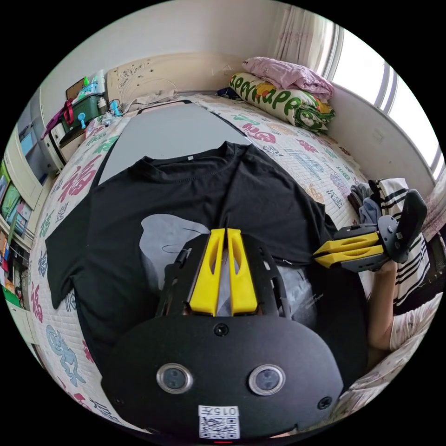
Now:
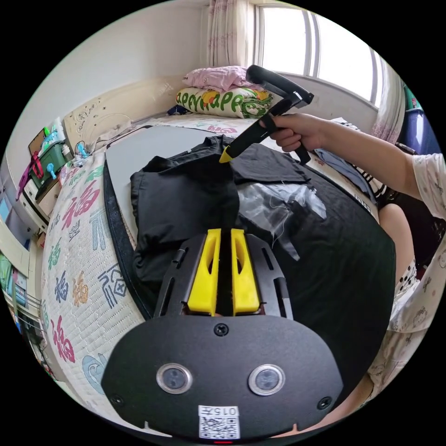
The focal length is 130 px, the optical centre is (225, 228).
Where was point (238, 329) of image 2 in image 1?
on the gripper
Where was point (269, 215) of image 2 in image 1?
hidden
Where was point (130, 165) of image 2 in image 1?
[128, 154]
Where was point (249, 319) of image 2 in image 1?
on the gripper
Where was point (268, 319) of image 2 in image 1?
on the gripper
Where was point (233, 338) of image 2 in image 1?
on the gripper
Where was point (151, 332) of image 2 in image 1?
on the gripper
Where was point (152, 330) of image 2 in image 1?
on the gripper
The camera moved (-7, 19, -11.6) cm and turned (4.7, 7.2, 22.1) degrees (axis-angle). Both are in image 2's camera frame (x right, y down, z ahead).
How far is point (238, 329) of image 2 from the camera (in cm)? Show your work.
Match in image 1: it moves with the camera, so can't triangulate
Depth ≈ 4.6 cm
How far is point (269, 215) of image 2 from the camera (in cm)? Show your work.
Match in image 1: hidden, so can't triangulate
Depth ≈ 27.4 cm
